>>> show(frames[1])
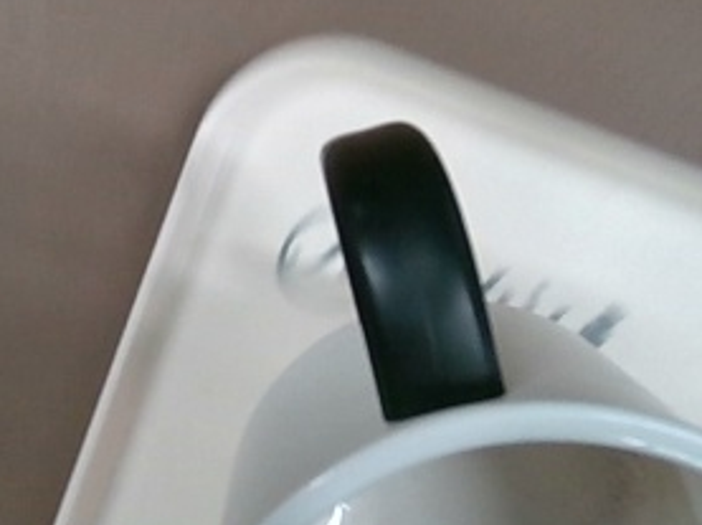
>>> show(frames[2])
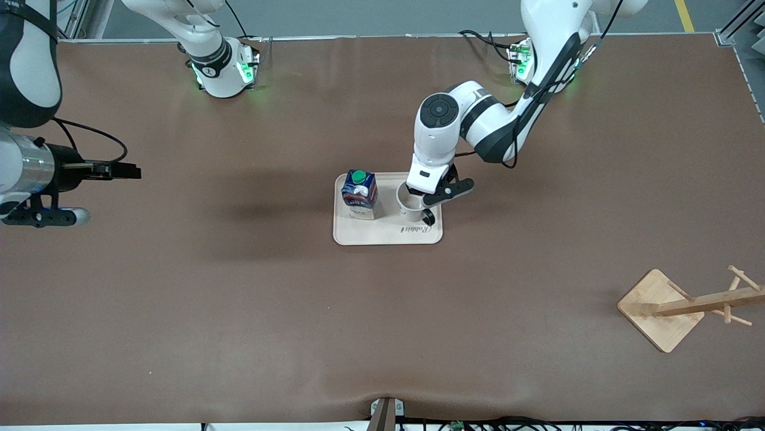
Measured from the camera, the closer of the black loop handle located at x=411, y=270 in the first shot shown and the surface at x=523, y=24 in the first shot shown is the black loop handle located at x=411, y=270 in the first shot shown.
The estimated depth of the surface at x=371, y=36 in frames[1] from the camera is 25.2 cm.
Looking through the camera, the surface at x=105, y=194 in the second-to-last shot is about 25.2 cm away.
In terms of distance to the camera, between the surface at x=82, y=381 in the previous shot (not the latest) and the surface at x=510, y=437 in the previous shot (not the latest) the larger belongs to the surface at x=82, y=381 in the previous shot (not the latest).
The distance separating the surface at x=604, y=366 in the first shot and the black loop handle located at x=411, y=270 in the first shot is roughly 7.8 cm.
